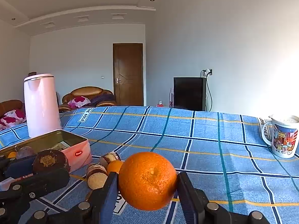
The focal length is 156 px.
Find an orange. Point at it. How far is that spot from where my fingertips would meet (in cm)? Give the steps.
Where the fingertips would meet: pixel (148, 178), depth ~ 12.9 cm
Orange: pixel (147, 180), depth ~ 10.3 cm
Forward = object depth - fingertip depth = 10.3 - 12.9 = -2.6 cm
Right of the fingertips ~ 0.0 cm
Down from the fingertips ~ -0.6 cm
Distance = sqrt(forward**2 + right**2 + down**2) = sqrt((-2.6)**2 + 0.0**2 + (-0.6)**2) = 2.7 cm
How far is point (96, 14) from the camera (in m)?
2.926
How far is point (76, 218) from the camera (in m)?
0.065
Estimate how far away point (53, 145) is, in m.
0.368
